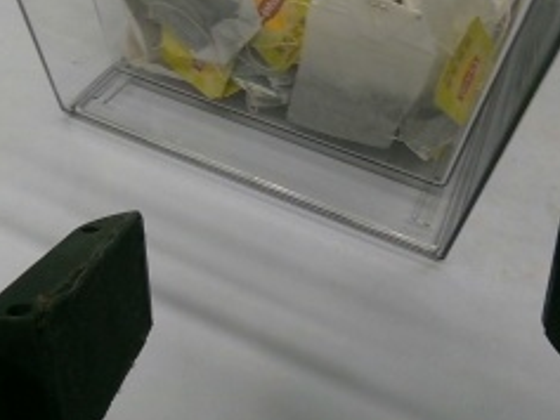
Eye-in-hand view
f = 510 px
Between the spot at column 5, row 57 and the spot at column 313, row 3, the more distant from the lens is the spot at column 5, row 57.
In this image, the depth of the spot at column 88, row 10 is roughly 19.0 cm.
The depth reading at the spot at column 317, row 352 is 14.9 cm.
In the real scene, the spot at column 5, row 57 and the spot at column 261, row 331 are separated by 16.8 cm, point to point.
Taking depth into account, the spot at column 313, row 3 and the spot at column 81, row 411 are 12.4 cm apart.
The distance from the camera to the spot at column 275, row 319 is 15.5 cm.
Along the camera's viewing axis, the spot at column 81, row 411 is 7.3 cm out.
